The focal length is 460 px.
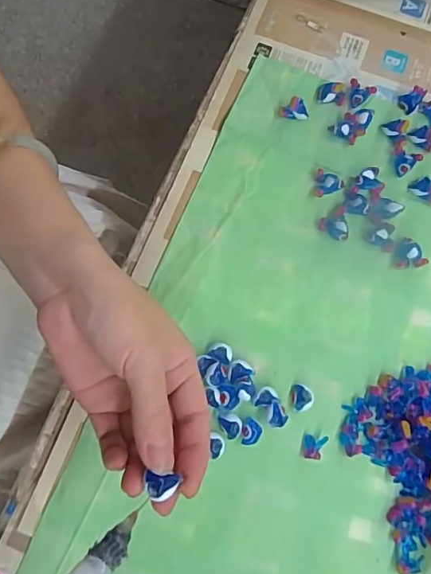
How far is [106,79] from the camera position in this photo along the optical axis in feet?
3.833

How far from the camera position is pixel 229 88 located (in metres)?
0.349

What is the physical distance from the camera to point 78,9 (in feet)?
4.058

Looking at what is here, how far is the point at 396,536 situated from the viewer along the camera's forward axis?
0.312m

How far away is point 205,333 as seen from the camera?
1.071 ft

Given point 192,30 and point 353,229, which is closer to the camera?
point 353,229

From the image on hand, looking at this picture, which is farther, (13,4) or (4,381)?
(13,4)

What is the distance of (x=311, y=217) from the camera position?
339 mm

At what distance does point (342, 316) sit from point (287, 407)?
0.072 m

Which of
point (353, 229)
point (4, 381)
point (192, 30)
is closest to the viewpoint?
point (353, 229)

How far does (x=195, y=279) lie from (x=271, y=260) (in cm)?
5.7

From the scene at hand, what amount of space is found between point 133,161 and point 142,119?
120 mm

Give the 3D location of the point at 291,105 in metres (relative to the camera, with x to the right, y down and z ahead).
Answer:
(0.059, -0.144, 0.335)

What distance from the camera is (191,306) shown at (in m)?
0.330

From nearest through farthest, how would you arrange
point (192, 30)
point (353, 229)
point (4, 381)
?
point (353, 229)
point (4, 381)
point (192, 30)

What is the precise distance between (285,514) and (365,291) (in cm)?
15.3

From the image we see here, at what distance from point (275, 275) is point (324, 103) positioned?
0.473 feet

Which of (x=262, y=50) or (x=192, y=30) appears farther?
(x=192, y=30)

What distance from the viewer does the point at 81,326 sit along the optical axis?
0.243 m

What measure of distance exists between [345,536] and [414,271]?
0.177m

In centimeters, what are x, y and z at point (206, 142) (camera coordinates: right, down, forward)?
(-0.7, -11.8, 34.8)

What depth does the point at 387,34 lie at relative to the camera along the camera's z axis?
1.162ft

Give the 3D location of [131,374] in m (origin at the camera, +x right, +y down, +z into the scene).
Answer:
(-0.041, 0.039, 0.239)
